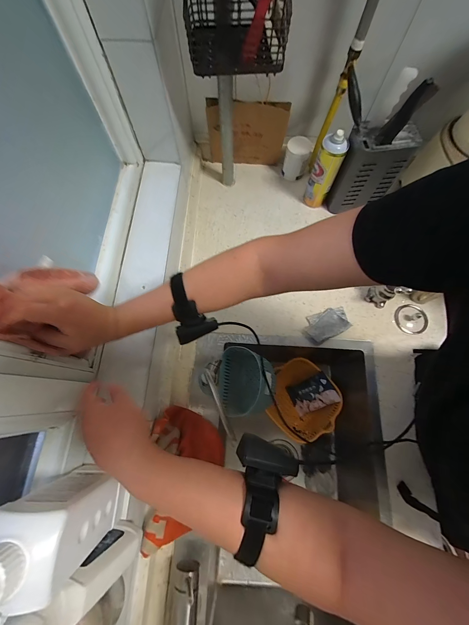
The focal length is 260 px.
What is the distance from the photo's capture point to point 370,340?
25.84 inches

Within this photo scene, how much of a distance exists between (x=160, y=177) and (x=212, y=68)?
0.248 metres

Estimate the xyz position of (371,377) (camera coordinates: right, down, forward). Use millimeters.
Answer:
(336, 160, 642)

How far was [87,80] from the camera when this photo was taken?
0.444 meters

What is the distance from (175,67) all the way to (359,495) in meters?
1.161

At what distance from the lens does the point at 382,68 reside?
611mm

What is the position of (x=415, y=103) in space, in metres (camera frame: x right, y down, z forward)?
(0.355, -0.411, 0.515)

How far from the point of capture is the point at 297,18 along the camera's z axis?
1.865 ft

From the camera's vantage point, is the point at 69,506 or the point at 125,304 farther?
the point at 125,304

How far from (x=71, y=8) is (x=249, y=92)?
40.3cm

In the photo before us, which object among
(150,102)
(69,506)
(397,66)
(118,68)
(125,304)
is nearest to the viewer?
(69,506)

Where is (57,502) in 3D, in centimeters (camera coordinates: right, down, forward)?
(-19.2, 20.7, 28.5)

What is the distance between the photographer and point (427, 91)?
0.496m

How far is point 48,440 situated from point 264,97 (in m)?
0.856

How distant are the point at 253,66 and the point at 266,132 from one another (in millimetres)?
265

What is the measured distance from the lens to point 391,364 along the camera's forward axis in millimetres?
646

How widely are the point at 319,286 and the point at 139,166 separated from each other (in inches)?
21.26

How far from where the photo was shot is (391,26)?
501mm

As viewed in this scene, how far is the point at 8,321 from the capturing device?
289mm

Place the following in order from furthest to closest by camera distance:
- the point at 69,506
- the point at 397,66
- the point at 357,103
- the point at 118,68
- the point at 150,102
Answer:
1. the point at 397,66
2. the point at 357,103
3. the point at 150,102
4. the point at 118,68
5. the point at 69,506

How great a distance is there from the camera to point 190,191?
0.728 metres

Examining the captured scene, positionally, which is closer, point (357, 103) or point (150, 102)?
point (150, 102)
